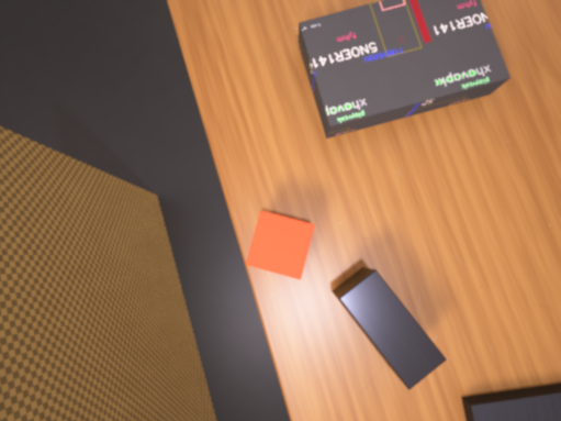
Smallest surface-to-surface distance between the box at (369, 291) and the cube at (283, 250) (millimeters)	32
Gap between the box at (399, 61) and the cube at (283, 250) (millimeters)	89
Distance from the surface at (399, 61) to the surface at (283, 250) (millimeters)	198
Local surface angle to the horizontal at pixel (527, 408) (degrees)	0
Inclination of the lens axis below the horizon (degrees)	82
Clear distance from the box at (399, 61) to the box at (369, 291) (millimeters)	127
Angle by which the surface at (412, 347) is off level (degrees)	0
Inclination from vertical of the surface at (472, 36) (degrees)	90
